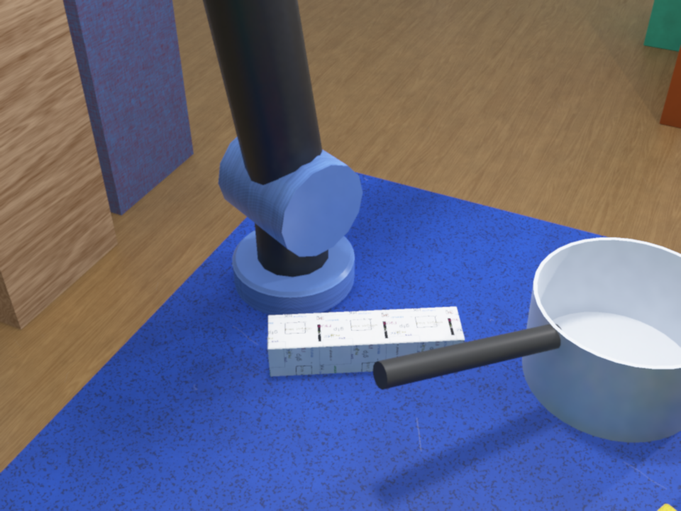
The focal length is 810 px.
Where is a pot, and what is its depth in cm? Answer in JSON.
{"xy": [604, 316], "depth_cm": 81.9}
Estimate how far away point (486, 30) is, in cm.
301.1
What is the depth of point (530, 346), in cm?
66.1
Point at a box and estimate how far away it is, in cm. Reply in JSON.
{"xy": [356, 338], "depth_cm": 74.9}
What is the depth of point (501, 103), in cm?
256.9
